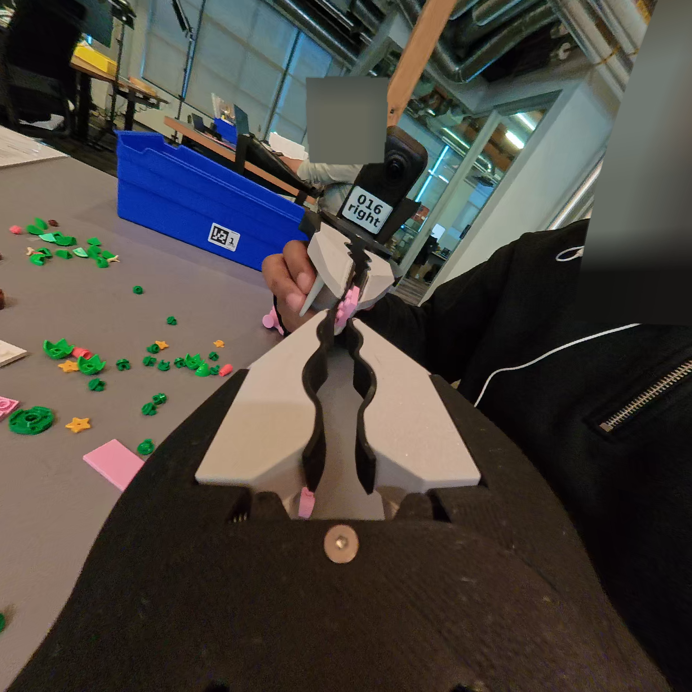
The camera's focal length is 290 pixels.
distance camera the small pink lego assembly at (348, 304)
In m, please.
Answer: 0.142 m
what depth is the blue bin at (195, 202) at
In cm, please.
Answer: 40.7 cm
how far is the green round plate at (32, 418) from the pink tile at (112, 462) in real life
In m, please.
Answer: 0.049 m
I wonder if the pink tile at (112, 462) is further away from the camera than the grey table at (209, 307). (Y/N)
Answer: N
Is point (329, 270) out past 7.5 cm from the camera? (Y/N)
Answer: Y
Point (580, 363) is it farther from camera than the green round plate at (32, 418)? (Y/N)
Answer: Y
